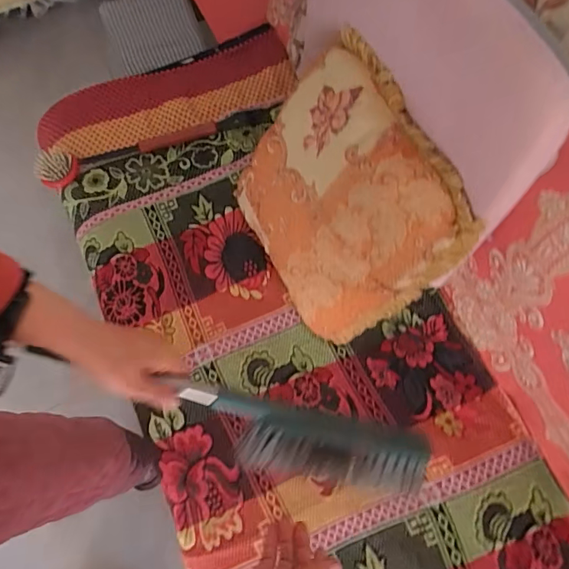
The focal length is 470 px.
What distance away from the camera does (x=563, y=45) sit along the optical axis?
439mm

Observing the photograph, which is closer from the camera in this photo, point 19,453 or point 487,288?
point 19,453

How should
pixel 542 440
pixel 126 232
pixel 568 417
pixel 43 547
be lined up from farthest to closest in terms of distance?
pixel 43 547, pixel 126 232, pixel 542 440, pixel 568 417

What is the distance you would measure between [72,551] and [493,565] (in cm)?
87.1

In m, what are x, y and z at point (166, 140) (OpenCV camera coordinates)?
(-0.233, -0.285, 0.929)

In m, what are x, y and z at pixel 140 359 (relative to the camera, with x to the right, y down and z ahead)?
(-0.129, 0.067, 0.421)

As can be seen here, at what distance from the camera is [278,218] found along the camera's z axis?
0.73 metres

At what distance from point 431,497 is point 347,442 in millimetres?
307

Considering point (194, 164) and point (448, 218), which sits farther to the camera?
point (194, 164)

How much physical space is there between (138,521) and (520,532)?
32.41 inches

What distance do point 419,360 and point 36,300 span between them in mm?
583

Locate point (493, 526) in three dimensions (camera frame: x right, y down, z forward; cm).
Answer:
(30.6, 35.4, 68.9)

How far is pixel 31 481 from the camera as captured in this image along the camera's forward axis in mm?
548

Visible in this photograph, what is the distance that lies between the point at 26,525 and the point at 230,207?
577 millimetres

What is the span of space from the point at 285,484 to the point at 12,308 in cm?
50.0

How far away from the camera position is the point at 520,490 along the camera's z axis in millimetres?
704

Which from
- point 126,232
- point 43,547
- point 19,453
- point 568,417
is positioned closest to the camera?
point 19,453

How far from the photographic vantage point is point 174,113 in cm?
95.7

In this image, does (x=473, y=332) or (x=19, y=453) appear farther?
(x=473, y=332)

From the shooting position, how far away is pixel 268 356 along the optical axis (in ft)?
2.61

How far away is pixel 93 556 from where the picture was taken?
3.422 feet

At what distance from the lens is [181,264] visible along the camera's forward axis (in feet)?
2.80

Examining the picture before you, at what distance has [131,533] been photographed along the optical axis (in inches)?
42.69
